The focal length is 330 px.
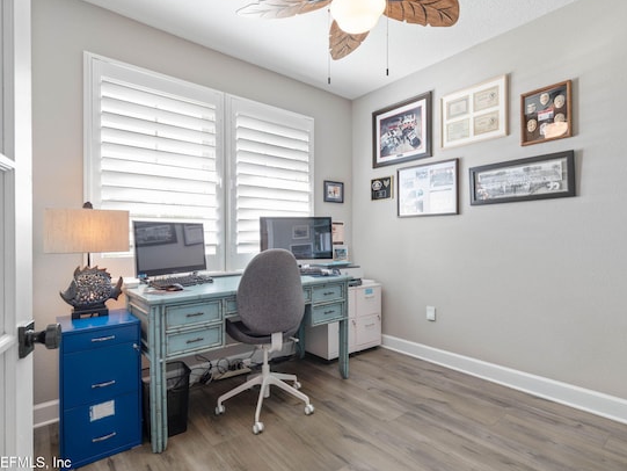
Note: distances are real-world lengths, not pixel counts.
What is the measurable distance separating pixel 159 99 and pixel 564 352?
3.46m

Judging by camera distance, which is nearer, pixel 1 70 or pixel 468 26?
pixel 1 70

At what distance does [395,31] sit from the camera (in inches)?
102

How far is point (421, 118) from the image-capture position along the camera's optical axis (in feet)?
10.5

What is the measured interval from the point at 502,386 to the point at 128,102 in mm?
3507

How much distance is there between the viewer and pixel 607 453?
70.3 inches

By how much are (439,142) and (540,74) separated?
0.86 m

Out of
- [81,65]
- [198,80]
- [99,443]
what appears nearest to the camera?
[99,443]

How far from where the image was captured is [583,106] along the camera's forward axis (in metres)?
2.26

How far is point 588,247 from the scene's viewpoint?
223 cm

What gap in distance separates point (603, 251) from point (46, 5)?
3.89 metres

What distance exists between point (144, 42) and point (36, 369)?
2355 millimetres

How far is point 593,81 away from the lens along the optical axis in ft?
7.27

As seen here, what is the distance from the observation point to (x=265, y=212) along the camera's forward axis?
3168mm

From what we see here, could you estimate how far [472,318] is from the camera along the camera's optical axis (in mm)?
2828

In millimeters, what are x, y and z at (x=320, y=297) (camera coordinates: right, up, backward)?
(54, -483, -2605)

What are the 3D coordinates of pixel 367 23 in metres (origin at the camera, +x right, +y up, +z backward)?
(0.24, 0.94, -1.49)

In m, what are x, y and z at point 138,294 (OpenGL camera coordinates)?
(-1.03, -0.34, -1.97)

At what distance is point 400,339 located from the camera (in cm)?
336

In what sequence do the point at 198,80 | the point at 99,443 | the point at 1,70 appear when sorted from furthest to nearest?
1. the point at 198,80
2. the point at 99,443
3. the point at 1,70

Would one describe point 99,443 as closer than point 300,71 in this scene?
Yes

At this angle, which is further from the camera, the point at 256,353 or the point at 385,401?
the point at 256,353

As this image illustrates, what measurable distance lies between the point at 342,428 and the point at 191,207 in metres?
1.93
